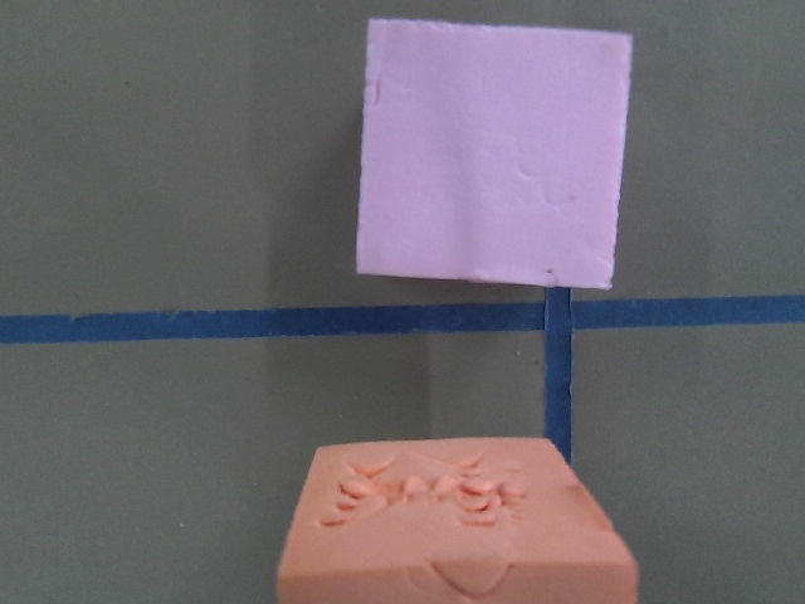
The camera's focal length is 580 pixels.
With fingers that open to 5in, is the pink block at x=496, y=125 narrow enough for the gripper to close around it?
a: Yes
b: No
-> a
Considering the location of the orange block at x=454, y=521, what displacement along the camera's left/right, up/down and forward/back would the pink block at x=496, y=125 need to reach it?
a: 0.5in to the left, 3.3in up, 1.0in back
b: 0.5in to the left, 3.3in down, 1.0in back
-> b
